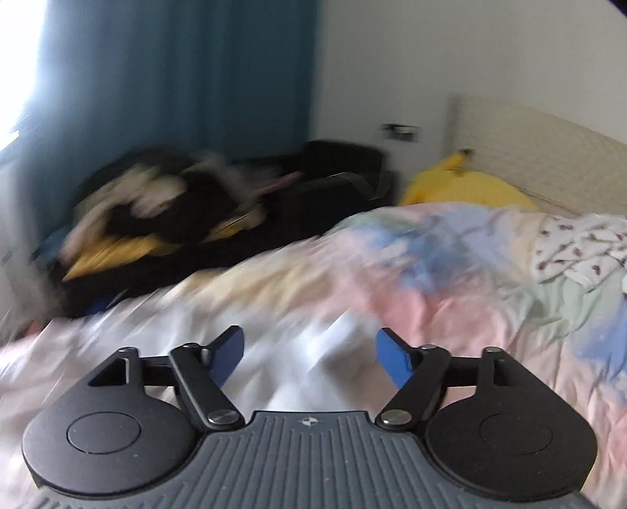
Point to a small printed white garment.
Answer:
(579,250)

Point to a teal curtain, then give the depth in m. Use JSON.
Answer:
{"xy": [188, 78], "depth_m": 1.108}

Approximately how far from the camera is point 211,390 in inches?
2.82

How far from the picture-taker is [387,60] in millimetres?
1235

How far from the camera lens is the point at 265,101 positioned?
146.6 cm

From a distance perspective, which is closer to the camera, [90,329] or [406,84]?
[90,329]

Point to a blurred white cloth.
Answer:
(297,352)

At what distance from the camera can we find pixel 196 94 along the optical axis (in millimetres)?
1173

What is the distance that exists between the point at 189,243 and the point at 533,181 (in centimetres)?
129.2

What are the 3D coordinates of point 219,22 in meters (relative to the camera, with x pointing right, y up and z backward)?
(-0.452, 1.190, -1.039)

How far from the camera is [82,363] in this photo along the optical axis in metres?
0.253

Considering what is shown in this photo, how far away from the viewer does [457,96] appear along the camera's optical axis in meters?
1.046

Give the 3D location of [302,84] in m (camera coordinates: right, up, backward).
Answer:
(-0.048, 1.106, -1.586)

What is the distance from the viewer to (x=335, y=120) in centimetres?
162.2

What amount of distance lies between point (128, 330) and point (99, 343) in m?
0.046

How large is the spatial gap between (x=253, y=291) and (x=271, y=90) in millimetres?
1461

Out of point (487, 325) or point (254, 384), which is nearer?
point (254, 384)

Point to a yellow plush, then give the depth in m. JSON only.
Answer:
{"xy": [466, 183], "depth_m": 0.760}

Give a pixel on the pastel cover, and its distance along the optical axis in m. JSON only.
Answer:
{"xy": [450, 274], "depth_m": 0.482}

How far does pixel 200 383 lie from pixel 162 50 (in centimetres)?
147.7

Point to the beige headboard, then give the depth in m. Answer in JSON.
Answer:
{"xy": [540, 153], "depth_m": 0.807}

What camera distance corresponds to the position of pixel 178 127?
3.933 feet

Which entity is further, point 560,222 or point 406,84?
point 406,84
